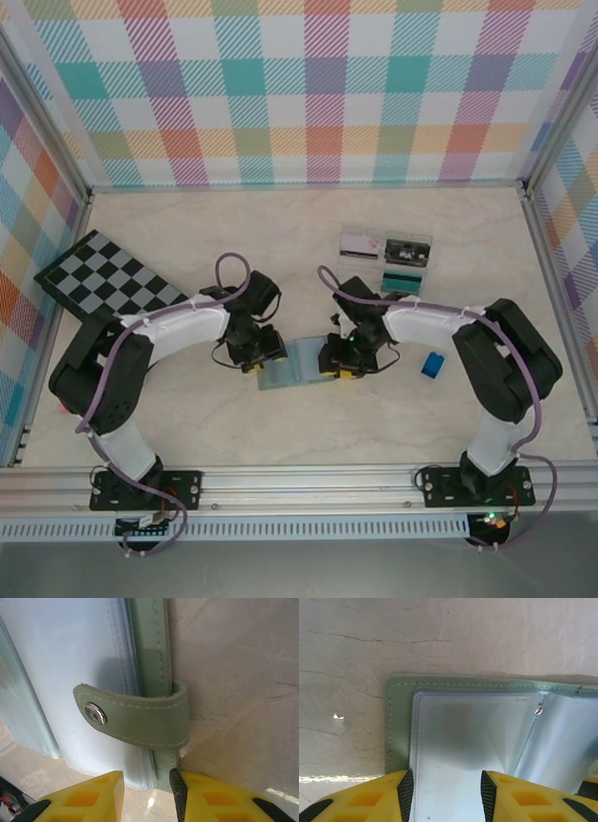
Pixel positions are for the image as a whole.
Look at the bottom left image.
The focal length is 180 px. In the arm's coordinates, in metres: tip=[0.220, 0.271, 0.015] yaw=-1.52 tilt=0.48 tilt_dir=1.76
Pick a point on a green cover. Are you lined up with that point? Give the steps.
Green cover: at (148, 649)
Spot straight below the gripper: (150, 779)
Error right in the image ≈ 0.002 m
Error up in the image ≈ 0.065 m
Image right, in the arm's axes = (cos(yaw), sin(yaw)) = (cos(-1.52), sin(-1.52)) = (0.051, -0.999)
Image up, in the arm's axes = (-sin(yaw), cos(yaw)) = (0.999, 0.051)
Move = error right · image right + error up · image up = 0.002 · (0.051, -0.999) + 0.065 · (0.999, 0.051) = (0.065, 0.001) m
Target = tip + move = (0.220, 0.271) + (0.065, 0.001) = (0.285, 0.272) m
Distance to move = √(0.065² + 0.001²) = 0.065 m
Lined up (within 0.02 m)? 0.065 ≥ 0.02, so no
